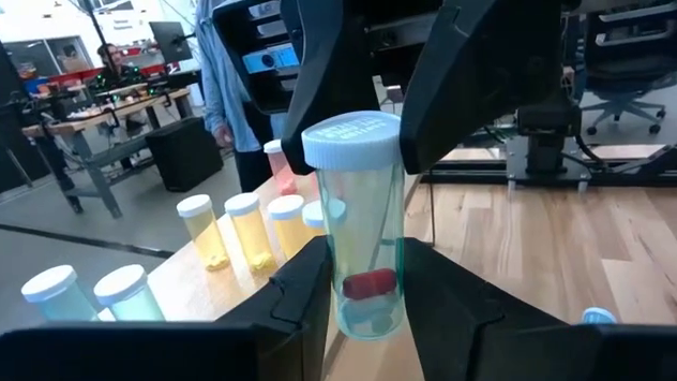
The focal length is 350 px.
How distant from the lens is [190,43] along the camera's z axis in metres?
3.84

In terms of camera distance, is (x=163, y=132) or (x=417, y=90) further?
(x=163, y=132)

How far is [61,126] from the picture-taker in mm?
2752

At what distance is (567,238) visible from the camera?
1.547ft

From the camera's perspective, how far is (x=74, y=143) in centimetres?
280.7

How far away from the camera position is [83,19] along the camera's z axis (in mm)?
3870

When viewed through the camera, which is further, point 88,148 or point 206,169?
point 206,169

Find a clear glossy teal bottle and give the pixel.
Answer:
[363,245]

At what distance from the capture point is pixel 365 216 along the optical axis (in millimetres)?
86

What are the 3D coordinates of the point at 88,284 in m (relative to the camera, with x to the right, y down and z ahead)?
(-1.526, 0.575, 2.094)

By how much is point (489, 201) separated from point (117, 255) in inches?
99.45

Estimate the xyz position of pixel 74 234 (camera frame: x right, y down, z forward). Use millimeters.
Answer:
(-2154, 358, 2804)

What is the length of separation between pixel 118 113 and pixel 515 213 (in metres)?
3.36

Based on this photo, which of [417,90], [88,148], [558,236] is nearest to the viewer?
[417,90]

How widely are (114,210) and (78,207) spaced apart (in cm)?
56.7

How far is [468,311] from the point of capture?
6.3 cm

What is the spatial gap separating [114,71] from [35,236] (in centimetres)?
169.3

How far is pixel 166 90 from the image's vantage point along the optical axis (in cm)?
358.4
